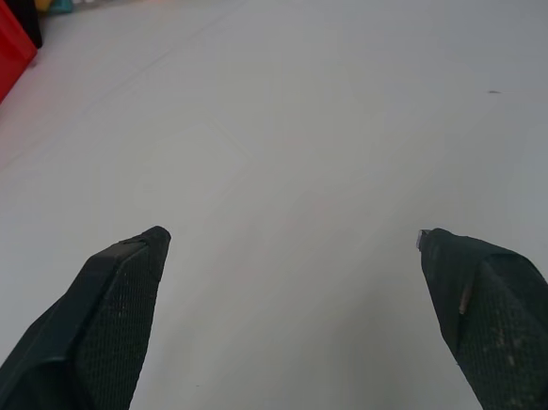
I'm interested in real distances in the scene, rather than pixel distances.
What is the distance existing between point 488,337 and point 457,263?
17mm

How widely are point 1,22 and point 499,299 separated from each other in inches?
15.62

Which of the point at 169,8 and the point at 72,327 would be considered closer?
the point at 72,327

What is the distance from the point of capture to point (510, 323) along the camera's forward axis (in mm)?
64

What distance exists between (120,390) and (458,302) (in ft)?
0.233

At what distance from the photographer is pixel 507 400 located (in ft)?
0.212

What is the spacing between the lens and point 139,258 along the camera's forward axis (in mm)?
81

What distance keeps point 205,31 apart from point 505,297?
32.0 centimetres

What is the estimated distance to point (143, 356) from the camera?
8.2 centimetres

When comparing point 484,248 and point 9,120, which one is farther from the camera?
point 9,120

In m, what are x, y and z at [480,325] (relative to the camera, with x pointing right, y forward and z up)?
(0.040, 0.072, -0.024)

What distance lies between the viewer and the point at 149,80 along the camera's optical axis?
0.293 metres

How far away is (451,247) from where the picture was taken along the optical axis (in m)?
0.084

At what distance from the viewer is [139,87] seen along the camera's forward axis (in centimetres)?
29.0

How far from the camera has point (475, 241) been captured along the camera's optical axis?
0.275 feet

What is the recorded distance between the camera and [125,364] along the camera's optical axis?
0.070m

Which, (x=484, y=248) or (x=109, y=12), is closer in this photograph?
(x=484, y=248)

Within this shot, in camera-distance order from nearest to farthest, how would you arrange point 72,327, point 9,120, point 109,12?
point 72,327, point 9,120, point 109,12

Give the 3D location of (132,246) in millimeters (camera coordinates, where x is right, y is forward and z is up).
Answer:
(-32, 83, -9)

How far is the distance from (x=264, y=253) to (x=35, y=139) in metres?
0.216

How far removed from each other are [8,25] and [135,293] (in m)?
0.351

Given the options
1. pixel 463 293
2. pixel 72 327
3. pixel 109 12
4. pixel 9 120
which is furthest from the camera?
pixel 109 12

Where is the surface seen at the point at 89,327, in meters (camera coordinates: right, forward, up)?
(-0.030, 0.059, -0.020)
